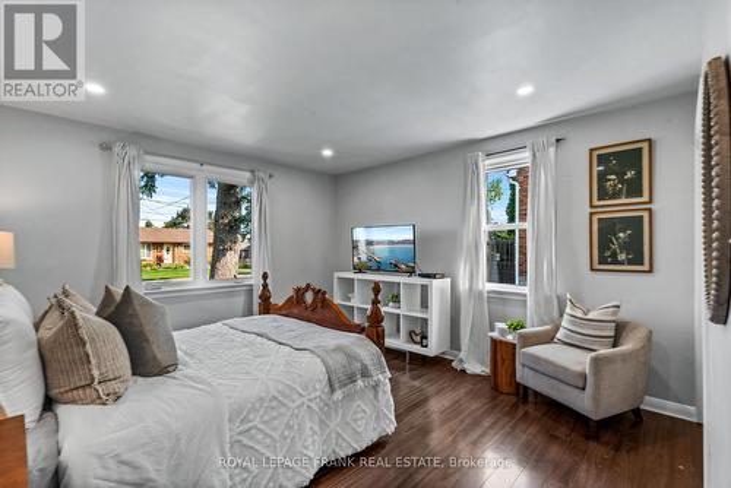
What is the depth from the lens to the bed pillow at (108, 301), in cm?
175.5
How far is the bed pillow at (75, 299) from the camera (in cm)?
191.4
